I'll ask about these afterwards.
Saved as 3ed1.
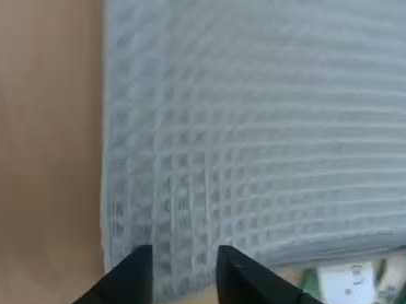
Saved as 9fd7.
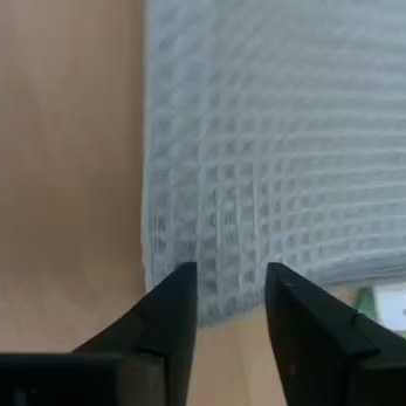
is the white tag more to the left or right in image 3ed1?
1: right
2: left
1: right
